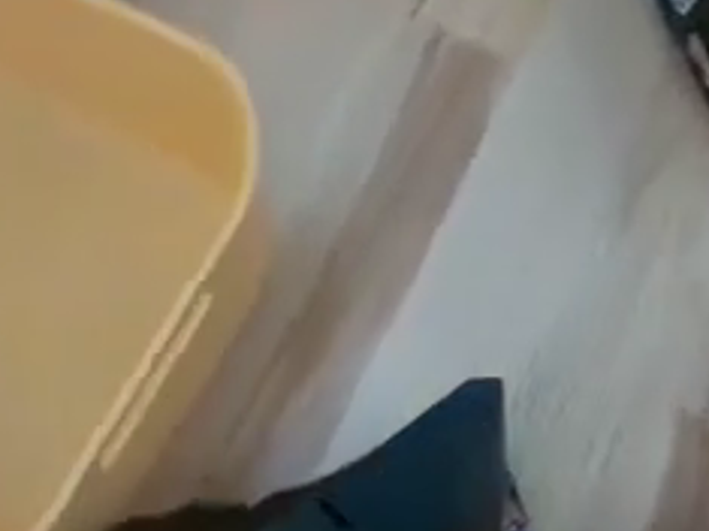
Prompt: Guess how far pixel <218, 64> is from the lens. Reply in plain English.
Response: Its depth is about 9.4 inches.

Prompt: What's the range from the camera to pixel <375, 58>? Reply in plain English.
Response: 12.8 inches from the camera.

Prompt: So how far away from us is pixel <441, 170> in this picture? Reply in plain English.
Response: Roughly 12.3 inches.

